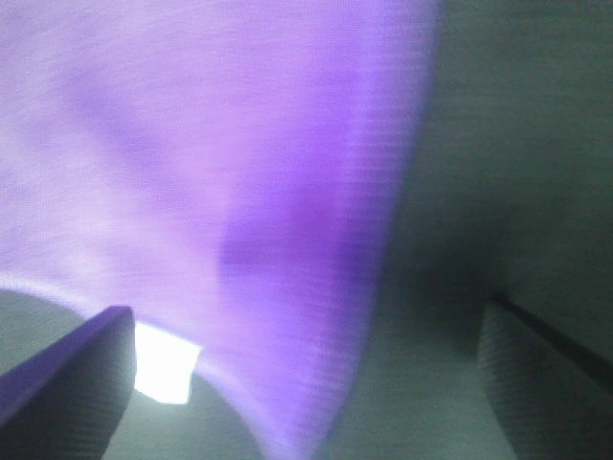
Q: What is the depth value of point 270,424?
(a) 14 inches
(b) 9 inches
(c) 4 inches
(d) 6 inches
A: d
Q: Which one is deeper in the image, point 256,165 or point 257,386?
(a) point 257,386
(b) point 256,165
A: a
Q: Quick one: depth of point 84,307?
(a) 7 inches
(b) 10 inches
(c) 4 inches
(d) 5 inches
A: a
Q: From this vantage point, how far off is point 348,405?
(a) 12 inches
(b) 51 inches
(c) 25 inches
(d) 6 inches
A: d
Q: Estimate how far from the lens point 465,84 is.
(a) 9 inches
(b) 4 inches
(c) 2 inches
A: b
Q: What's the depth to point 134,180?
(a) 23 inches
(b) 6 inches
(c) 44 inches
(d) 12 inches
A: b
